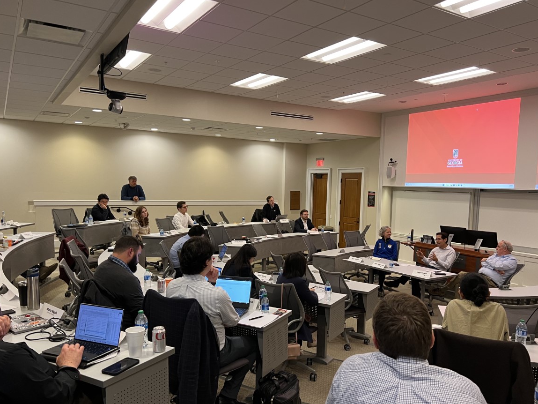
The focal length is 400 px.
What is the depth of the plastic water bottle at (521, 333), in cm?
309.8
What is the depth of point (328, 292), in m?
4.363
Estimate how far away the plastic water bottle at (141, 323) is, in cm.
287.3
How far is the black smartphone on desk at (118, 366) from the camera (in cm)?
233.6
